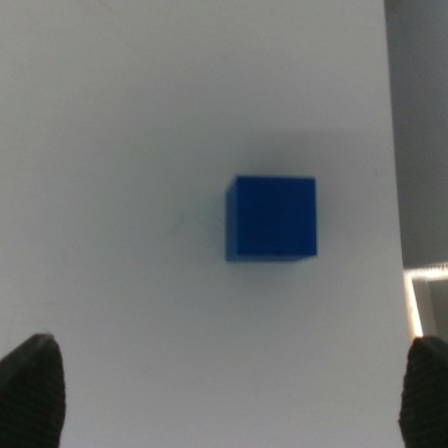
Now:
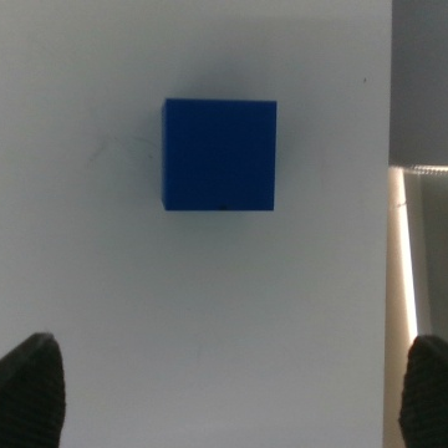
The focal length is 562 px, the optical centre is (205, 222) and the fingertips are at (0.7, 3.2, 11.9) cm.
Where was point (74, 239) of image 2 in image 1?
[156, 290]
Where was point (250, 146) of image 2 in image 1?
[298, 207]
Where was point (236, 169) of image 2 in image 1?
[288, 223]
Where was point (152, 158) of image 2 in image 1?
[217, 228]
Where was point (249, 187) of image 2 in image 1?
[298, 237]
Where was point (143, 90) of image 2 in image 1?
[212, 179]
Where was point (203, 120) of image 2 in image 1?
[264, 189]
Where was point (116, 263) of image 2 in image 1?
[188, 309]
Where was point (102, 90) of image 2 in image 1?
[182, 179]
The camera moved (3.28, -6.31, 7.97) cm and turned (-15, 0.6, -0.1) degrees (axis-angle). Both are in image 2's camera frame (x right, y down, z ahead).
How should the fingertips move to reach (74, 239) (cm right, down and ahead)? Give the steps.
In image 1: (156, 290)
Lens distortion: small
Without the rotation = (156, 290) rotated by (15, -0.6, 0.1) degrees = (150, 142)
Parallax in y = 142 - 239 = -97 px
Pixels from centre = 142 - 222 = -80 px
Depth = (focal length * move down - pixels from centre * move ahead) / parallax = (562 * (-6.31) - (-80) * 7.97) / (-97) = (-3546.22 - (-637.6)) / (-97) = -2908.62 / (-97) = 30.0 cm
Right of the camera = (x - centre x) * depth / focal length = (74 - 205) * 30.0 / 562 = -7.0 cm
Down from the camera = (y - centre y) * depth / focal length = (239 - 222) * 30.0 / 562 = 0.9 cm
From the fingertips = (right, down, depth) - fingertips = (-7.0, 0.9, 30.0) - (0.7, 3.2, 11.9) = (-7.7, -2.3, 18.1) cm
Between the fingers? no
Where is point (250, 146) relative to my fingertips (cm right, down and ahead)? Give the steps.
In image 1: (298, 207)
Lens distortion: small
Without the rotation = (298, 207) rotated by (15, -0.6, 0.1) degrees = (296, 56)
Parallax in y = 56 - 146 = -90 px
Pixels from centre = 56 - 222 = -166 px
Depth = (focal length * move down - pixels from centre * move ahead) / parallax = (562 * (-6.31) - (-166) * 7.97) / (-90) = (-3546.22 - (-1323.02)) / (-90) = -2223.2 / (-90) = 24.7 cm
Right of the camera = (x - centre x) * depth / focal length = (250 - 205) * 24.7 / 562 = 2.0 cm
Down from the camera = (y - centre y) * depth / focal length = (146 - 222) * 24.7 / 562 = -3.3 cm
From the fingertips = (right, down, depth) - fingertips = (2.0, -3.3, 24.7) - (0.7, 3.2, 11.9) = (1.3, -6.5, 12.8) cm
Between the fingers? no
